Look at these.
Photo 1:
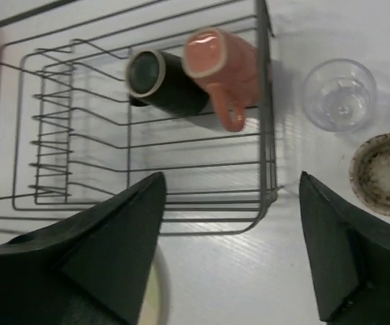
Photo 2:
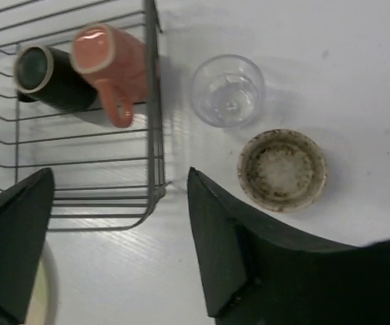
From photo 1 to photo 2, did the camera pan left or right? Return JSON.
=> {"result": "right"}
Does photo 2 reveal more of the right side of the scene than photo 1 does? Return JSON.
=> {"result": "yes"}
